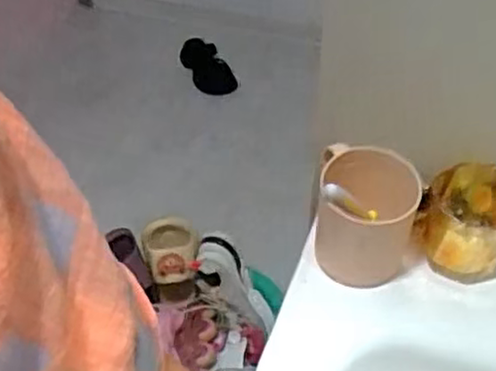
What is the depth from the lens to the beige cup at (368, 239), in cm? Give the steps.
Edges: (369, 145), (369, 287)
Real span across the view ≈ 13.0 cm
Span in pixels = 287 - 145 = 142 px
Focal length ≈ 690 px
Depth = focal length · real span / span in pixels = 690 · 13.0 / 142 = 63.2 cm
